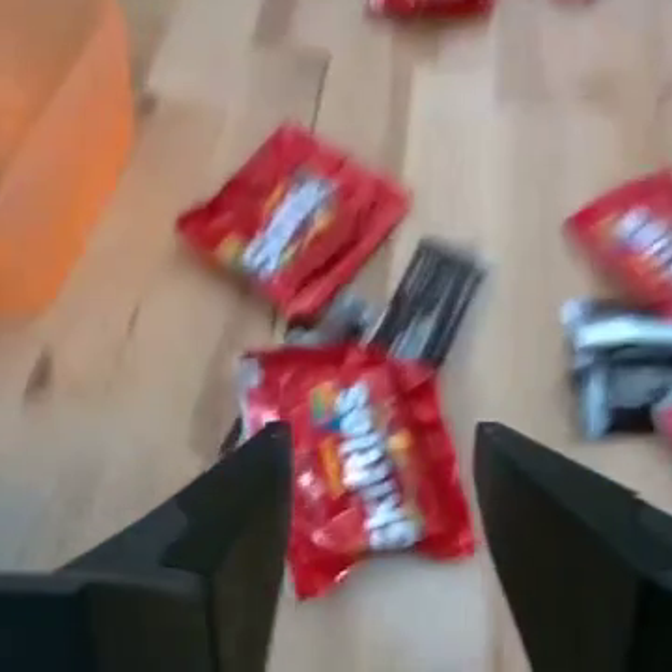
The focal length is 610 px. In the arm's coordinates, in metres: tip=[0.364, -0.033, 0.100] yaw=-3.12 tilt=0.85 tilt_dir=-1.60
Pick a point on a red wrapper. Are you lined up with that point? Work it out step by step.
Red wrapper: pixel (359, 465)
Going straight down, the gripper lands at: (347, 544)
Error right in the picture: about 0.005 m
Error up in the picture: about 0.025 m
Picture right, in the arm's axes = (cos(yaw), sin(yaw)) = (cos(-3.12), sin(-3.12)) = (-1.000, -0.022)
Picture up, in the arm's axes = (-sin(yaw), cos(yaw)) = (0.022, -1.000)
Move = error right * picture right + error up * picture up = 0.005 * (-1.000, -0.022) + 0.025 * (0.022, -1.000) = (-0.004, -0.025) m
New position = tip + move = (0.364, -0.033) + (-0.004, -0.025) = (0.360, -0.058) m
Distance to move = sqrt((-0.004)^2 + (-0.025)^2) = 0.025 m
Lined up (within 0.02 m)? 0.025 >= 0.02, so no
